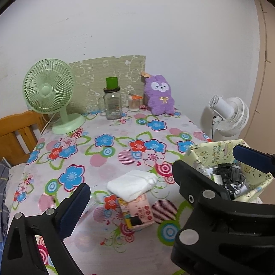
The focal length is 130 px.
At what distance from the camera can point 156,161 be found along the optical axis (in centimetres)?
36.2

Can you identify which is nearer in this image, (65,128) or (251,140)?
(65,128)

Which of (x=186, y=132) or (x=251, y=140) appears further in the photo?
(x=251, y=140)

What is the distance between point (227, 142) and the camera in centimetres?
27.4

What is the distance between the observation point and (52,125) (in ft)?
1.75

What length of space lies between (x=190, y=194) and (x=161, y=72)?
2.299 feet

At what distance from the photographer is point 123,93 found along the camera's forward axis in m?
0.67

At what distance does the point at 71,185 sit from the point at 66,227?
0.27 m

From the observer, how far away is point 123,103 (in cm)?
69.8

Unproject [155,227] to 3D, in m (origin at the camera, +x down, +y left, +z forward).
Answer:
(0.175, -0.033, 0.209)

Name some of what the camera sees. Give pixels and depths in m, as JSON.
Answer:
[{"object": "folded white cloth", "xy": [132, 186], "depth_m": 0.230}, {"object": "small container", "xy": [134, 103], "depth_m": 0.628}, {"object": "green desk fan", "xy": [49, 93], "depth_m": 0.357}, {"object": "flowered table", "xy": [106, 160], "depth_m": 0.367}, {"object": "pink packet", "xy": [140, 214], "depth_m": 0.206}, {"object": "purple plush bunny", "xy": [161, 95], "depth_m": 0.588}]

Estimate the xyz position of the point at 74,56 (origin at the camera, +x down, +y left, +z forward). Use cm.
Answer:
(-39.6, 30.5, 48.9)

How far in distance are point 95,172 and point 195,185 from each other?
0.31 metres

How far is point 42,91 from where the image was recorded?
33.8cm

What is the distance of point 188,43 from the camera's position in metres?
0.56

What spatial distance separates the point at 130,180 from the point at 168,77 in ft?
2.05

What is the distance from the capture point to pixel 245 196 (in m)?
0.15

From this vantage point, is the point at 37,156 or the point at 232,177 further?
the point at 37,156
